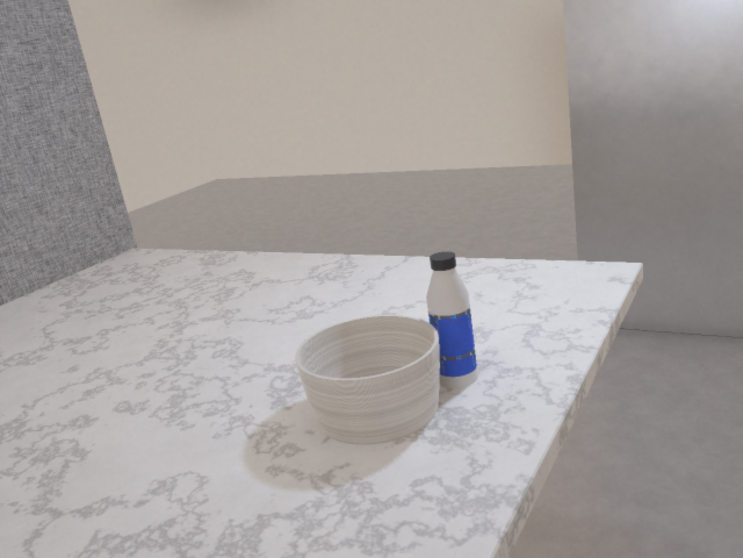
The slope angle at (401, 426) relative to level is 80 deg.
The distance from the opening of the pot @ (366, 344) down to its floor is 82 mm.
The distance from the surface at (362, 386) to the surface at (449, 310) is 150 mm.
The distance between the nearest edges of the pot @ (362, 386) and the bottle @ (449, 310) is 5 mm.
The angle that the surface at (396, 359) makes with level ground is 81 deg.
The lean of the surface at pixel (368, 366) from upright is 9 deg.
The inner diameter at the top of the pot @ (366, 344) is 155 mm.
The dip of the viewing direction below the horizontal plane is 20 deg.
